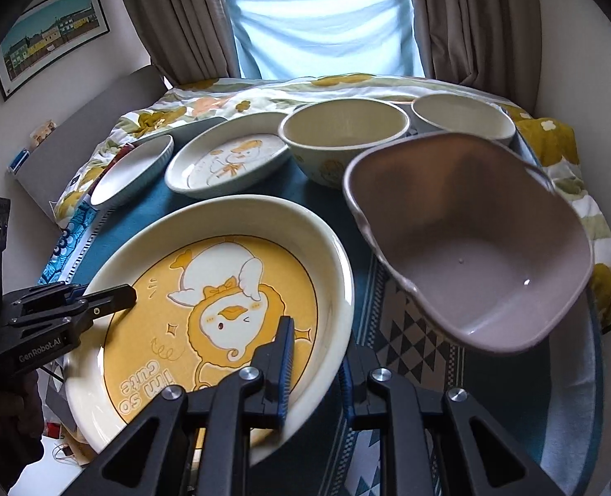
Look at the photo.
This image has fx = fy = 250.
Range to pixel (202,118)?
Answer: About 0.950 m from the camera.
What's the as-the-crow-flies distance from pixel (348,133) to pixel (202,118)?
Answer: Estimated: 0.980 m.
distance camera pixel (348,133)
Answer: I'd estimate 0.245 m.
Distance between pixel (115,199) and pixel (299,327) please
Answer: Looks like 0.343 m.
Estimate, in the real 3D scene, the distance from pixel (482,372) to pixel (431,355).
Answer: My estimate is 0.037 m.
camera distance: pixel (115,199) less than pixel (482,372)? Answer yes or no.
Answer: no
What's the range from the camera to pixel (431,355)?
Answer: 0.128 m or so.
Which one's nearer, pixel (248,271) or pixel (299,327)?
Answer: Looks like pixel (299,327).
